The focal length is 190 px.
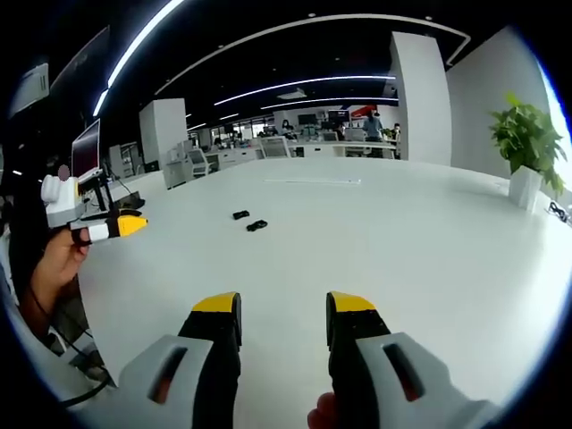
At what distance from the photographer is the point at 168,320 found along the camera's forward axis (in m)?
0.133

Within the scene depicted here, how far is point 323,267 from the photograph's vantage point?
202mm

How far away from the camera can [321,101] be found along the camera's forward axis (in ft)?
15.142

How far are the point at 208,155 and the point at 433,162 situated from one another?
3743 mm

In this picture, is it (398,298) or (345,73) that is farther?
(345,73)

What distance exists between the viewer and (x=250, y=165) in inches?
39.74

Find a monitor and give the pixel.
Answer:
(87,147)

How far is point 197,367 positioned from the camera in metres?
0.043

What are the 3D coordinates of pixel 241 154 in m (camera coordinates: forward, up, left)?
(2.933, 1.024, 0.706)

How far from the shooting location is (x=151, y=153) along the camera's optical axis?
377.8cm

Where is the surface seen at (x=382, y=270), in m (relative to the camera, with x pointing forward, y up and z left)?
(0.183, -0.059, -0.107)

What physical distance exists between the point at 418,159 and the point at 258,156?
2372mm

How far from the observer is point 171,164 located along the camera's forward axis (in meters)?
3.895

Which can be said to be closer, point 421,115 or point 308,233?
point 308,233

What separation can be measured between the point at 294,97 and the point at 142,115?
4.297 meters

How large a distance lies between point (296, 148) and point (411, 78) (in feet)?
6.887

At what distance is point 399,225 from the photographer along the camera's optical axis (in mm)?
275
